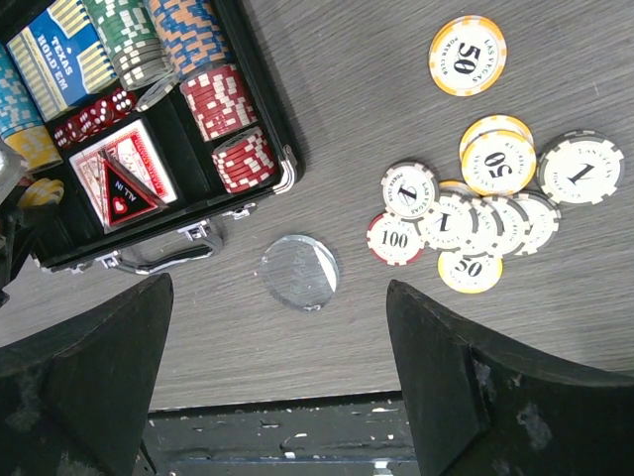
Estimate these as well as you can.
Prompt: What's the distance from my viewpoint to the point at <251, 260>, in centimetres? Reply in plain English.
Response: From the look of it, the point at <251, 260> is 35.4 cm from the camera.

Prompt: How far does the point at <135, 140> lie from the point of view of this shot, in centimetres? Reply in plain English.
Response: The point at <135, 140> has a depth from the camera of 31.4 cm.

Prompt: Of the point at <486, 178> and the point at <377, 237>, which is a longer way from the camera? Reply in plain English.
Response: Between the point at <377, 237> and the point at <486, 178>, the one that lies farther from the camera is the point at <377, 237>.

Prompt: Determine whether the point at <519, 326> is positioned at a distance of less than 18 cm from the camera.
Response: nope

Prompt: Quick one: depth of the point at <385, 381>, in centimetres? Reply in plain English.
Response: Measured from the camera, the point at <385, 381> is 35.4 cm away.

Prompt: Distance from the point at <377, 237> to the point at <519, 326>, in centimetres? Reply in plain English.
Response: The real-world distance between the point at <519, 326> and the point at <377, 237> is approximately 11.3 cm.

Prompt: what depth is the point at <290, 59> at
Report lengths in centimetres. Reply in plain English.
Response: The camera is separated from the point at <290, 59> by 28.2 cm.

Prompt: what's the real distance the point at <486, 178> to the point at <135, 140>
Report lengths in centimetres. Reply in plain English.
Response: From the point at <486, 178> to the point at <135, 140> it is 24.7 cm.

